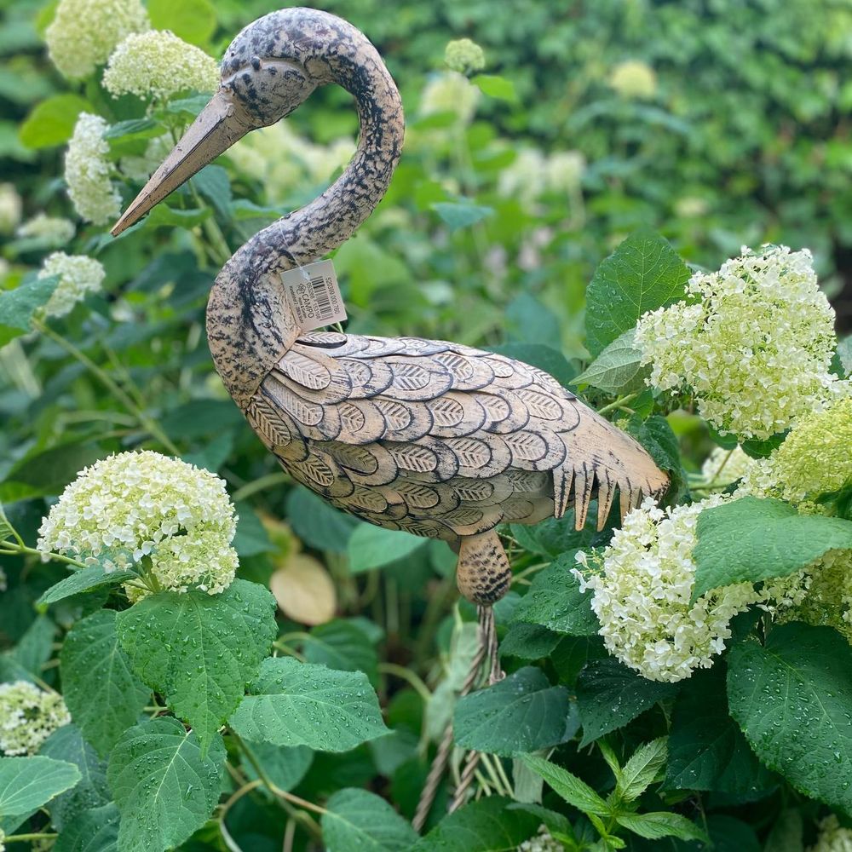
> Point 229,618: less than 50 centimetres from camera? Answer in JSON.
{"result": false}
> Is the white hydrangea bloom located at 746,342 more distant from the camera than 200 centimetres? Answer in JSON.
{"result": false}
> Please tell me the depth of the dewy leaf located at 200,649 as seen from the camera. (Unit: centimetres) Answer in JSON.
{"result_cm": 98.5}
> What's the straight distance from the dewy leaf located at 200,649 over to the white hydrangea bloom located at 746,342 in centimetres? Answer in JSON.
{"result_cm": 45.9}
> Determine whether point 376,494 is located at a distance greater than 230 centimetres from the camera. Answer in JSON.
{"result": false}
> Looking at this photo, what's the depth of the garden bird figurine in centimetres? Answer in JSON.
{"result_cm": 104.1}
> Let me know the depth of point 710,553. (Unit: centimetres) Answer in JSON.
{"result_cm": 95.8}
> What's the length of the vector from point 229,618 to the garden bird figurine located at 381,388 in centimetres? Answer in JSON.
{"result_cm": 20.5}
